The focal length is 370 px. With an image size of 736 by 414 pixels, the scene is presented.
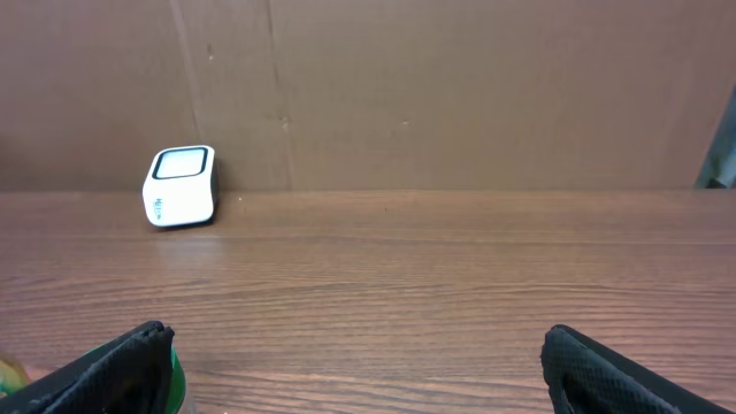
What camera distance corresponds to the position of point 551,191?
597 mm

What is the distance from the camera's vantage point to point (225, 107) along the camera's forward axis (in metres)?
0.592

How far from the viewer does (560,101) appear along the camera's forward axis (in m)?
0.543

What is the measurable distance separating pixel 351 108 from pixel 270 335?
0.361m

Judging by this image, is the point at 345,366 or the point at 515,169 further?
the point at 515,169

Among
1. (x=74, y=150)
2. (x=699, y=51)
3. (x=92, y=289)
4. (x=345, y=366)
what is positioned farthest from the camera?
(x=74, y=150)

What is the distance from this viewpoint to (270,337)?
0.338 m

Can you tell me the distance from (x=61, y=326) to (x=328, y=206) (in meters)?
0.345

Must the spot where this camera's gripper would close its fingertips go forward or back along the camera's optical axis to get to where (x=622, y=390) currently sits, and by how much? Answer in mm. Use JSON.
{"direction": "back", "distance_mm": 27}

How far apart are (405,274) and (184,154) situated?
386mm

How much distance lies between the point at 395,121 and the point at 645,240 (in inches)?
14.51

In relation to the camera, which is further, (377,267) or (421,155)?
(421,155)

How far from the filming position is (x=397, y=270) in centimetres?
42.3

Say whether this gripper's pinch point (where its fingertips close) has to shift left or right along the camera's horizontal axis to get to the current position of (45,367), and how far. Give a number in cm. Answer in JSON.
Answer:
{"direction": "left", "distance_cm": 27.3}

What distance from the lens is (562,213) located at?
1.733ft

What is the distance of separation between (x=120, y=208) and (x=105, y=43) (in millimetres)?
256

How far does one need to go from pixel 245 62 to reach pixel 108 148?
30.3 cm

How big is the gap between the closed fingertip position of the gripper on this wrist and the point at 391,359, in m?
0.237

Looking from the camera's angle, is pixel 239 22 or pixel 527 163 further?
pixel 527 163

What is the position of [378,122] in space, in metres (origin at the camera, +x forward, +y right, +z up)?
(0.581, 0.022, 0.129)

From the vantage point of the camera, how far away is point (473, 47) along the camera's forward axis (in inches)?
20.52

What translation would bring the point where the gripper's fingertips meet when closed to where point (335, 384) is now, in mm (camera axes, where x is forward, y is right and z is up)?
(196, -23, -106)

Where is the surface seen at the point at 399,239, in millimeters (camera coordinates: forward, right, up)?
(482, 45, -44)

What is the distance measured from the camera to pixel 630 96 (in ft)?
1.742

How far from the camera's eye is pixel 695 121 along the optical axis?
53.9 cm

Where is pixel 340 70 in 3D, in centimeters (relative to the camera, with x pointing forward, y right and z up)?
(55.1, -3.5, 19.9)

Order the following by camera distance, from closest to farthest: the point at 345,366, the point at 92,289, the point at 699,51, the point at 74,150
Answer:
the point at 345,366, the point at 92,289, the point at 699,51, the point at 74,150
